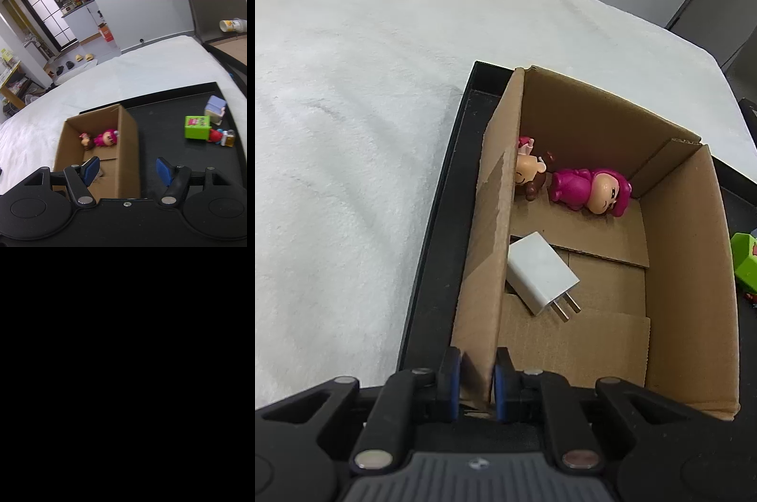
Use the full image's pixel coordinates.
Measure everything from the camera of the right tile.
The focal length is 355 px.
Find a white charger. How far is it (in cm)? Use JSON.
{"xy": [540, 278], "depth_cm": 21.1}
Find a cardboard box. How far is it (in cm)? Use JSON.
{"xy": [691, 287], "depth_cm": 19.9}
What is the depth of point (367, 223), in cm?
22.8
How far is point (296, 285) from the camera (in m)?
0.204
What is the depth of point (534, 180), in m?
0.231
